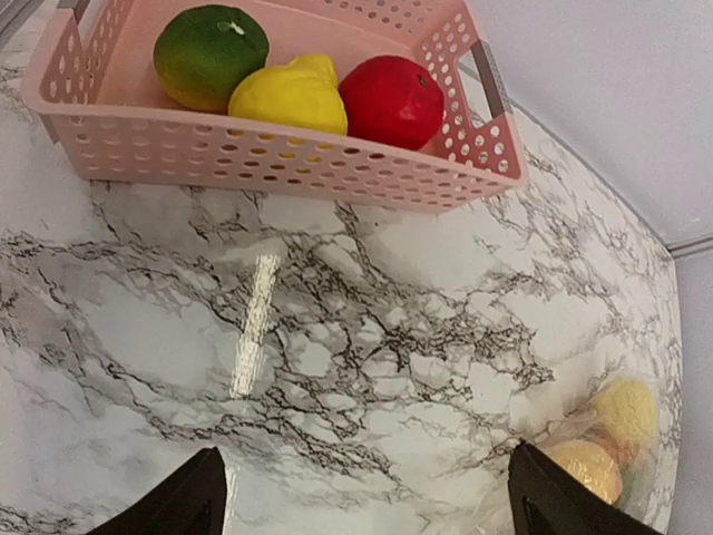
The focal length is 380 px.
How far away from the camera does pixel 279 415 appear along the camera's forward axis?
20.7 centimetres

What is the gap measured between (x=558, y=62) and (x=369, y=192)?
338mm

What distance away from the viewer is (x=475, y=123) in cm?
36.3

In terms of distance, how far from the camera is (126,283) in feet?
0.595

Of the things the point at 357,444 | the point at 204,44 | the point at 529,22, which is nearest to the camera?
the point at 204,44

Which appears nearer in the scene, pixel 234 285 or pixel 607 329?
pixel 234 285

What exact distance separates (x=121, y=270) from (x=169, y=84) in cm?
11.2

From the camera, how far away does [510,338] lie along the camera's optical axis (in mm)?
315

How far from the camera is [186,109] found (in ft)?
0.683

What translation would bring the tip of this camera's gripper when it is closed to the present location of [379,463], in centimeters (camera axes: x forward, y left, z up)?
(13.7, -1.0, -7.2)

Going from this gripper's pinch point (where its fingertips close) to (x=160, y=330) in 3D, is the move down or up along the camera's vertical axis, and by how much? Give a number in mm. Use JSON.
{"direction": "up", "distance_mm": 23}

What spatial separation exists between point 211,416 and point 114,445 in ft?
0.195

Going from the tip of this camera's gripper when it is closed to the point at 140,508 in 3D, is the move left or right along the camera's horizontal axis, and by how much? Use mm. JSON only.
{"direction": "left", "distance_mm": 48}

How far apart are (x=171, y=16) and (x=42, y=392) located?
0.906 ft

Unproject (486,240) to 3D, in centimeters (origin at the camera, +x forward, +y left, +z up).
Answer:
(32.6, -11.1, 3.2)

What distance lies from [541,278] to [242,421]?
12.25 inches

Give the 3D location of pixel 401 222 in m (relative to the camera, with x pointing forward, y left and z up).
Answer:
(0.283, -0.029, 0.040)

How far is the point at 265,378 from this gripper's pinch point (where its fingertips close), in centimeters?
13.0

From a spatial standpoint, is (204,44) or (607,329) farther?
(607,329)

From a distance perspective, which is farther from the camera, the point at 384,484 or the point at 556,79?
the point at 556,79

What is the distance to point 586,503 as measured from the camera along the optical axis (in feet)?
0.190

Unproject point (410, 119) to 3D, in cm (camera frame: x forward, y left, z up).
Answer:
(22.4, -3.0, 9.8)

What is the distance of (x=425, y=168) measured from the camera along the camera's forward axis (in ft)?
0.684

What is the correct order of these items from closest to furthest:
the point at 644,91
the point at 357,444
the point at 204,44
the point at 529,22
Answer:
1. the point at 204,44
2. the point at 357,444
3. the point at 529,22
4. the point at 644,91

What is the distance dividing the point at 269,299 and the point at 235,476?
108mm

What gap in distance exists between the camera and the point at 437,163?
0.642ft

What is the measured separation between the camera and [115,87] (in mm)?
191
